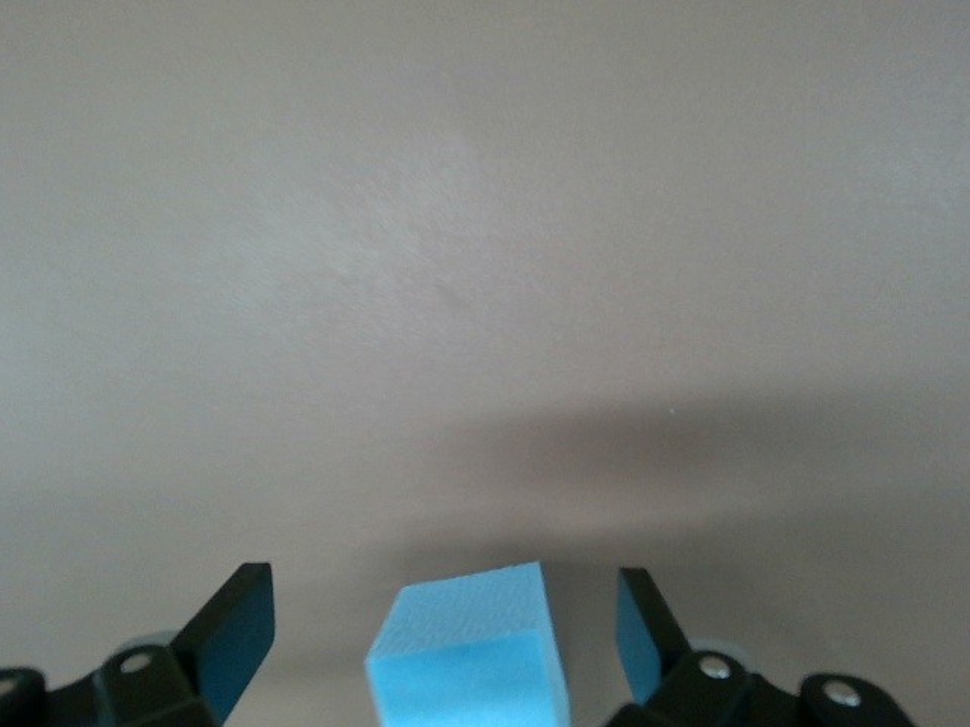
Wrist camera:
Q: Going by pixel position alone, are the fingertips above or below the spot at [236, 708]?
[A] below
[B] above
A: B
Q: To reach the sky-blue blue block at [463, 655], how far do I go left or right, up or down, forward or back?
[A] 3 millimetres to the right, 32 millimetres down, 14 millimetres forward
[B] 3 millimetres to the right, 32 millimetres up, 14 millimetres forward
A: A
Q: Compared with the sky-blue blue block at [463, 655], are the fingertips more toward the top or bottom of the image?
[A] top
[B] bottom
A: A
